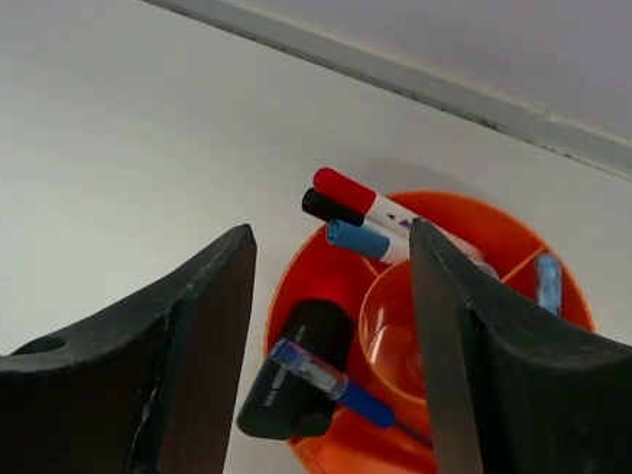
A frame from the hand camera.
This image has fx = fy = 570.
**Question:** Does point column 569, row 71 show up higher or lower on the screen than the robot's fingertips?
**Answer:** higher

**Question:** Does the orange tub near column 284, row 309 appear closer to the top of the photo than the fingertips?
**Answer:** no

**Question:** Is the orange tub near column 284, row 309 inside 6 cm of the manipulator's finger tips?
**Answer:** no

